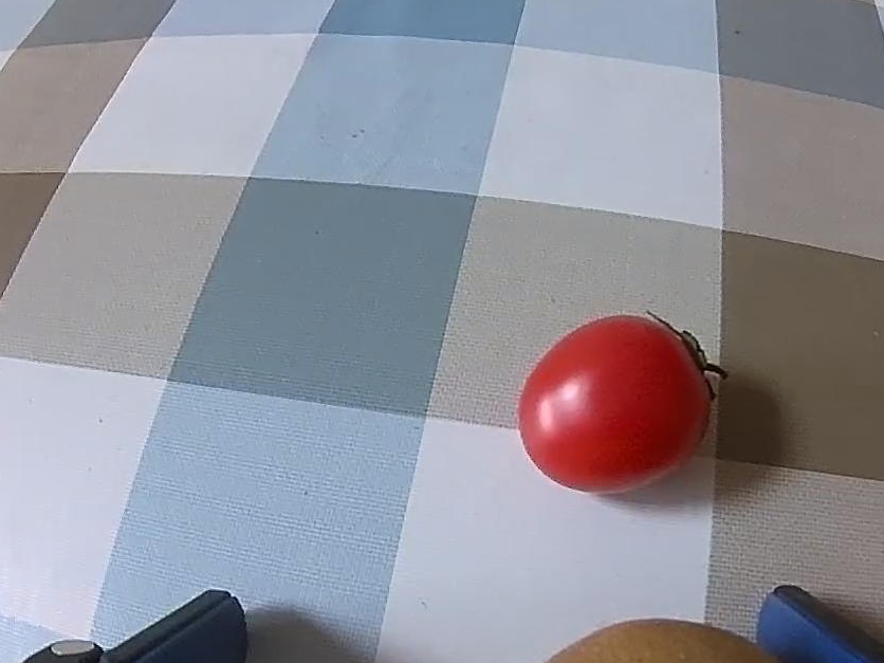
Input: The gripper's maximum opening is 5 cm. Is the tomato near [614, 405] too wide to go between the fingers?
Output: nope
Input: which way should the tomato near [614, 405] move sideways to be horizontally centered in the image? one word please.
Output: left
